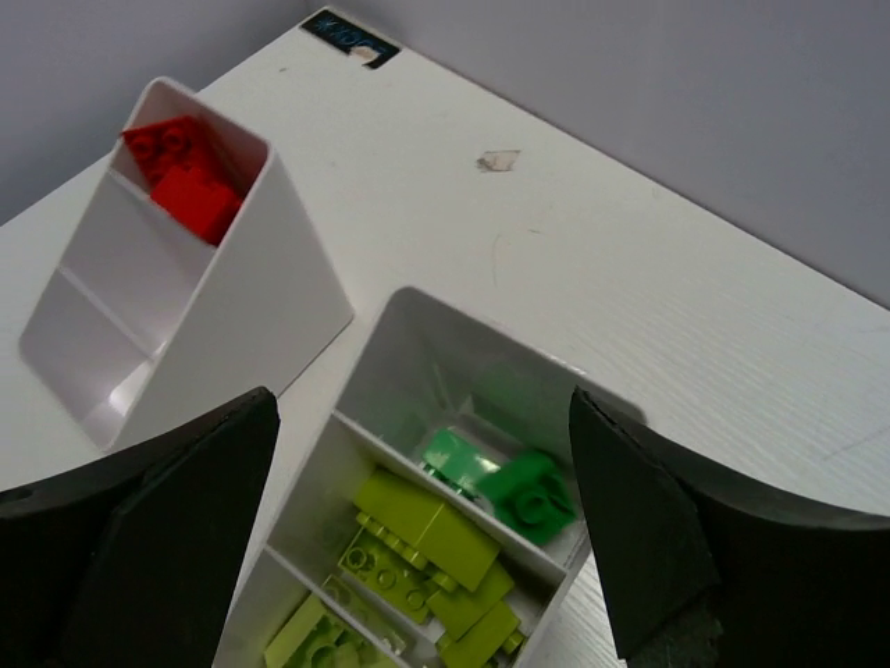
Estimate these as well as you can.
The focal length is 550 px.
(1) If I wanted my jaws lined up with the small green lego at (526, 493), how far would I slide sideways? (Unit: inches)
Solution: Around 1.6 inches right.
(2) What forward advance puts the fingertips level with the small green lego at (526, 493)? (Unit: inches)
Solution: That'd be 0.7 inches.
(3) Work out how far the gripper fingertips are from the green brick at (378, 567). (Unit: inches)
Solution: I estimate 5.0 inches.
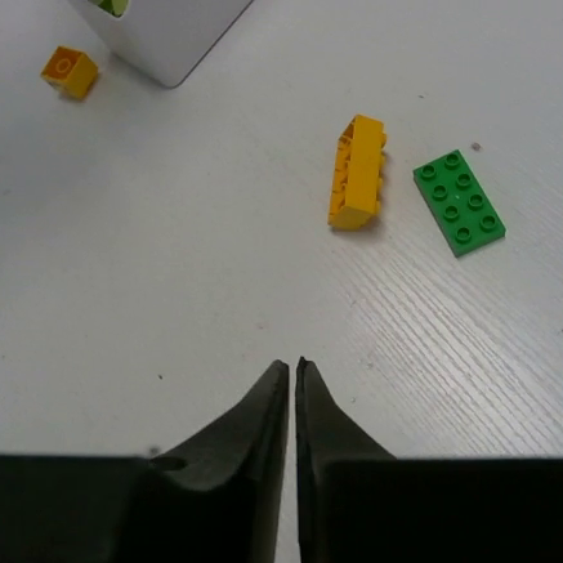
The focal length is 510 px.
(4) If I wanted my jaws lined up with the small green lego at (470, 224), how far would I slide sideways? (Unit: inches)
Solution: Around 3.9 inches right.
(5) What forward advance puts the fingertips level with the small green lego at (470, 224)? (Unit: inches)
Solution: That'd be 6.0 inches.
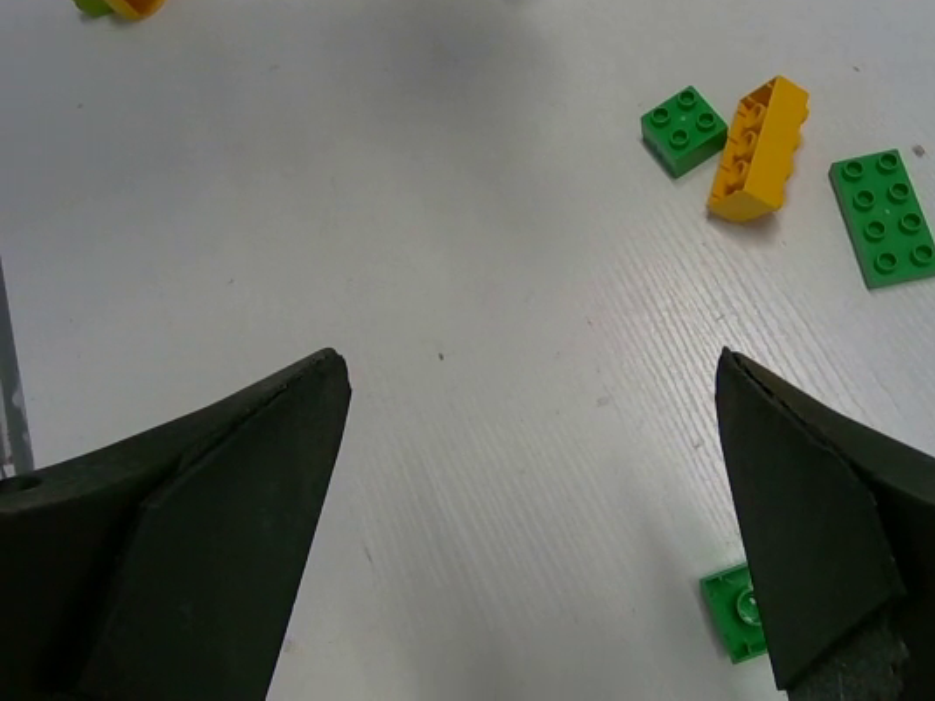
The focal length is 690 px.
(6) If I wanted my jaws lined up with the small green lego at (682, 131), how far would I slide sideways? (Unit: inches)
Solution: Around 2.6 inches right.
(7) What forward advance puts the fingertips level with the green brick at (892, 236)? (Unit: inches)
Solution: That'd be 5.4 inches.
